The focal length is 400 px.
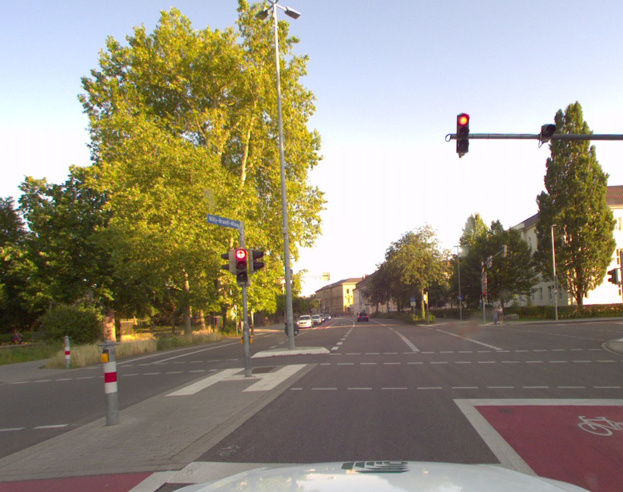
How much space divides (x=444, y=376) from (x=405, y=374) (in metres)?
0.92

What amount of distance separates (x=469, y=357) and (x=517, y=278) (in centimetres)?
3323

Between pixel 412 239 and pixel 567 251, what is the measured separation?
1536 centimetres

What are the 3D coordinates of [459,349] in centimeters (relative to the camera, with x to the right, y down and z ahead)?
(588, 394, 1488)

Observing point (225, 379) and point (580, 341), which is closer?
point (225, 379)

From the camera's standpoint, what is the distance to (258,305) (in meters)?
42.0

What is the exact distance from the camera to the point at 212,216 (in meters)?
10.0

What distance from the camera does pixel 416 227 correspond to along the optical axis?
4346 centimetres

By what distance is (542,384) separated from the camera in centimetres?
725

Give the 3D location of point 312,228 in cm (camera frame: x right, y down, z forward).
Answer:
(42, -168, 4230)

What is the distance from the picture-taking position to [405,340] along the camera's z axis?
2002 centimetres

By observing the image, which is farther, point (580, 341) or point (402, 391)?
point (580, 341)

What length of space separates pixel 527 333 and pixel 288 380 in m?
17.7

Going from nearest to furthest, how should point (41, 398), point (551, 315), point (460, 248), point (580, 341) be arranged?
1. point (41, 398)
2. point (580, 341)
3. point (551, 315)
4. point (460, 248)

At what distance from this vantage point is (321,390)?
25.0ft

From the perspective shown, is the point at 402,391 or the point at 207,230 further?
the point at 207,230

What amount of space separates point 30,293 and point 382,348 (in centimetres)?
4147

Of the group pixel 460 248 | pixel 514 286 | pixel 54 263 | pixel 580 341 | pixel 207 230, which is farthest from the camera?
pixel 460 248

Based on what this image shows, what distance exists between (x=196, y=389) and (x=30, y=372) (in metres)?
10.7

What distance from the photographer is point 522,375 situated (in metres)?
8.35

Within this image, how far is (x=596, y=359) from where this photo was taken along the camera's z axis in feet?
34.5

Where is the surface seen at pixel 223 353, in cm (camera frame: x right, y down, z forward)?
(-380, 478, 1832)

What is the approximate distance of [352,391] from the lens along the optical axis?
7.38 m
